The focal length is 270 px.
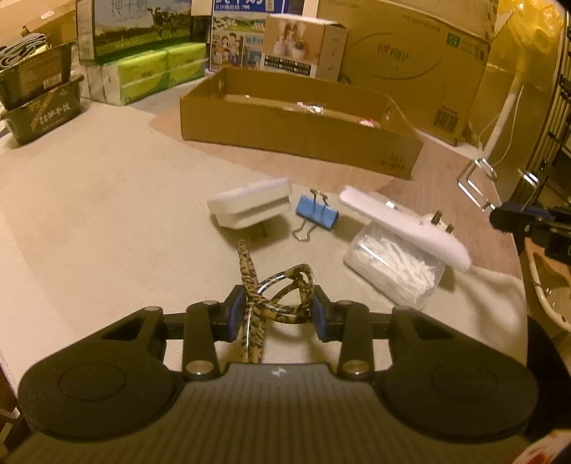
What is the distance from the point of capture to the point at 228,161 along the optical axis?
329 millimetres

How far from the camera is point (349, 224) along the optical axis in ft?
0.906

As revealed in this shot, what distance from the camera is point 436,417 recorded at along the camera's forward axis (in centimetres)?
3.7

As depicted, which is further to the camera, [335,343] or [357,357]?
[335,343]

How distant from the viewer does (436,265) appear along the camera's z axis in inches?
8.47

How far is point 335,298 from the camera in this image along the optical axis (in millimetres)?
211

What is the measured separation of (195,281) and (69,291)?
118 mm

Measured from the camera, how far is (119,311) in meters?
0.172

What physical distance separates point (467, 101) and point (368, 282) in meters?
0.513

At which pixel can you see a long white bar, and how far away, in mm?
(403, 228), 217 mm

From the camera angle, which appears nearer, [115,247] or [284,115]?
[115,247]

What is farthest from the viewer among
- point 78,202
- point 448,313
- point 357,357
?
point 78,202

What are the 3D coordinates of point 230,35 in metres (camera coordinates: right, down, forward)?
(-0.124, -0.494, 0.553)

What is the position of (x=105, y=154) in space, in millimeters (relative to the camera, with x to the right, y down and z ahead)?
(-252, -104, 317)

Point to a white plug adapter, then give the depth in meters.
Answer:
[250,205], 0.204 meters

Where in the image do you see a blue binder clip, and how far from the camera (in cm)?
[316,214], 26.4 cm

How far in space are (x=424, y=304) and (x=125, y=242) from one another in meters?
0.284

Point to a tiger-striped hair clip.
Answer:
(282, 293)

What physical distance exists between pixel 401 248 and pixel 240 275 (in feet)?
0.472

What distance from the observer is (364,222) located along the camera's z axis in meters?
0.281

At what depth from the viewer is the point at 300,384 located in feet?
0.178
